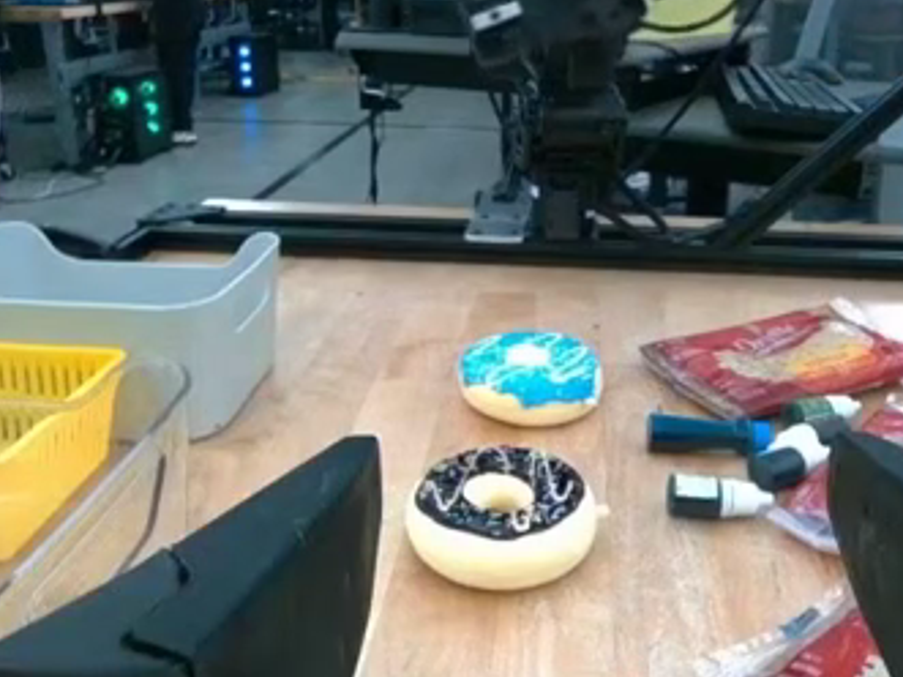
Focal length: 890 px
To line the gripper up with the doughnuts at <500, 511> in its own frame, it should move 2.0 centimetres to the left and 16.4 centimetres down.
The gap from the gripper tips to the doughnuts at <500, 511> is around 29.4 centimetres.
